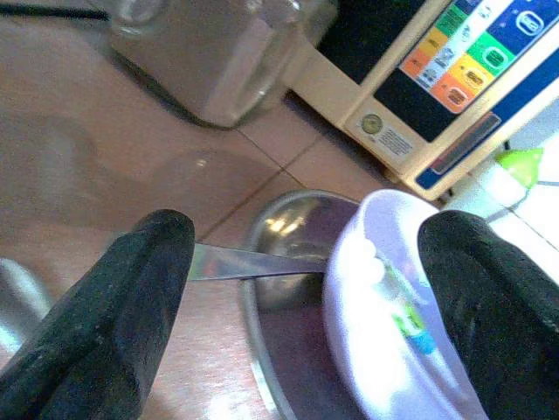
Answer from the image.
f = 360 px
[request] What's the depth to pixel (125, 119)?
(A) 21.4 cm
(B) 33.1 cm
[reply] (A)
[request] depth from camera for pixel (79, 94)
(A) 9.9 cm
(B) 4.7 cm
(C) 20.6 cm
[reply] (C)
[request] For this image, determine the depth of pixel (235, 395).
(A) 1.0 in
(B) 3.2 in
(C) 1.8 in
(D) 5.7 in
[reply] (D)
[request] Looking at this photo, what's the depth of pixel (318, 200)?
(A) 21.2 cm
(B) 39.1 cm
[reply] (A)
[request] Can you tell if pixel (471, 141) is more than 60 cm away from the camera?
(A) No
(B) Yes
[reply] (A)
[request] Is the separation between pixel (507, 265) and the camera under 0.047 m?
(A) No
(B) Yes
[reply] (A)
